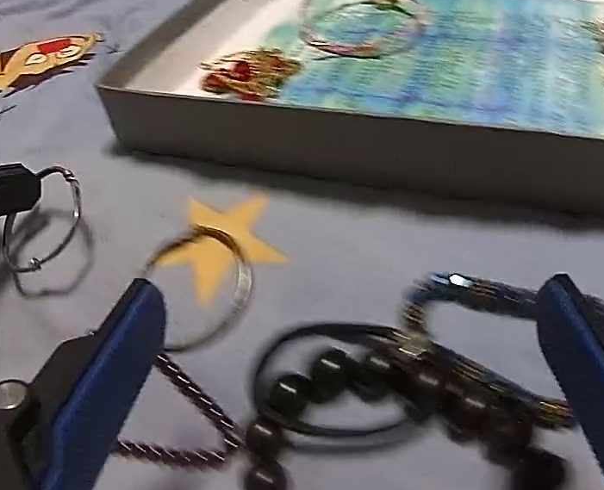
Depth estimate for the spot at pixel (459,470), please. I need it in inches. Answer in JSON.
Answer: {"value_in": 5.4}
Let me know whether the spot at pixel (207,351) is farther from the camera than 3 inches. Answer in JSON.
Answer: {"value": true}
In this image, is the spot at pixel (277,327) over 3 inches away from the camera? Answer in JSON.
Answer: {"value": true}
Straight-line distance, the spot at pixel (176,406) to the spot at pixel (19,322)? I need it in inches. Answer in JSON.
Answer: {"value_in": 3.3}
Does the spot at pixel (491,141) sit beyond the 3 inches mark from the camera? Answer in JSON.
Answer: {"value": true}
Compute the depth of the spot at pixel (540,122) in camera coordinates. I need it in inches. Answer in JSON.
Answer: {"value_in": 7.9}
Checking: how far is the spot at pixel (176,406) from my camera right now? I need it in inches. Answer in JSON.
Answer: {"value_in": 6.8}
